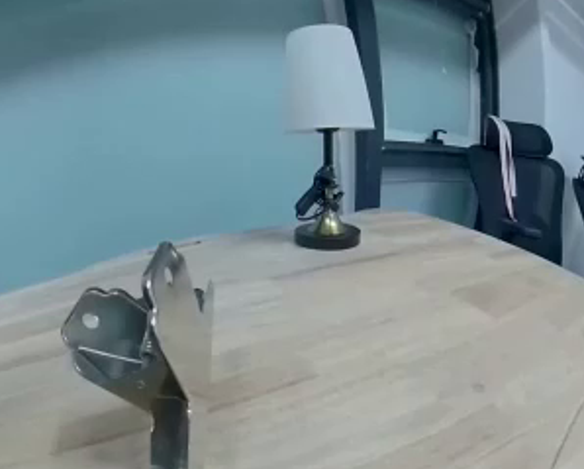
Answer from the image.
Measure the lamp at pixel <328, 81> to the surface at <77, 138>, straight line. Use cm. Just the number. 77.8
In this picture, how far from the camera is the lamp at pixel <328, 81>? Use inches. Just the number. 20.2
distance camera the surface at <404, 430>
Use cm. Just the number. 19.1
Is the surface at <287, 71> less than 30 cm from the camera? Nope.
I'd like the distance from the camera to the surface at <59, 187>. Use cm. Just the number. 81.0
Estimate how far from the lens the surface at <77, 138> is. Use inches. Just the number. 32.4
